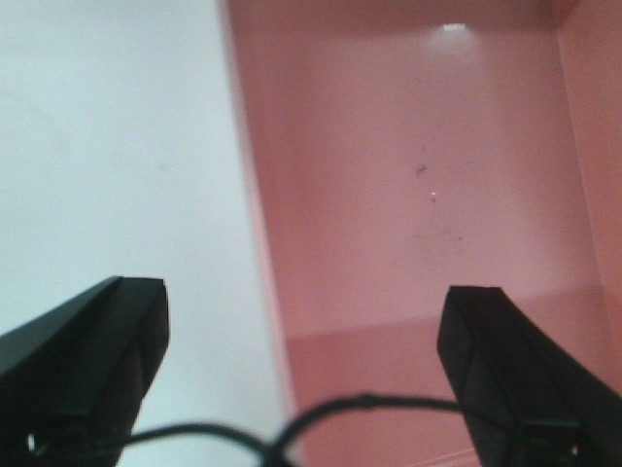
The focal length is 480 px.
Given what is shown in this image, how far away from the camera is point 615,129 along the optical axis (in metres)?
0.30

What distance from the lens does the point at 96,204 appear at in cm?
28.3

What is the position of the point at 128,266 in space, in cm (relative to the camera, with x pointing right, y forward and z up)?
(-9.7, 27.3, -3.1)

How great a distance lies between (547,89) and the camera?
332 mm

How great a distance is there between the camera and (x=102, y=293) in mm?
103

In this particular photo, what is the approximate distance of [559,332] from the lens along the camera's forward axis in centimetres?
31.8

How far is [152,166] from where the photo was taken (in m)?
0.29

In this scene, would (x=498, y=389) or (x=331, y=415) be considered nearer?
(x=498, y=389)

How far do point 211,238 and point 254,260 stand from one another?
2.9 cm

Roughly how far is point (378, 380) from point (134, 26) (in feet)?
0.86

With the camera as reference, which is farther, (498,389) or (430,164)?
(430,164)

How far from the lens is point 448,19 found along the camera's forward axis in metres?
0.32

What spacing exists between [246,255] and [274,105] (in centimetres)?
9.6

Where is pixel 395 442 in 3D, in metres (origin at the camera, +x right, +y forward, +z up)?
(0.057, 0.285, -0.136)

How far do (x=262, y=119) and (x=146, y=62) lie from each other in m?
0.08

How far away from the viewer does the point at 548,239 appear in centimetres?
32.5

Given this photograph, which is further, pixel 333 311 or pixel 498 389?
pixel 333 311

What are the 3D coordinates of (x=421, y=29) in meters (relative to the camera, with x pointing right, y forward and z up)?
(0.081, 0.319, 0.122)

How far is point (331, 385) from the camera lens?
0.931 feet

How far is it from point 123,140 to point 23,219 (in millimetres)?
72

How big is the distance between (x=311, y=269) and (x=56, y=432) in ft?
0.73
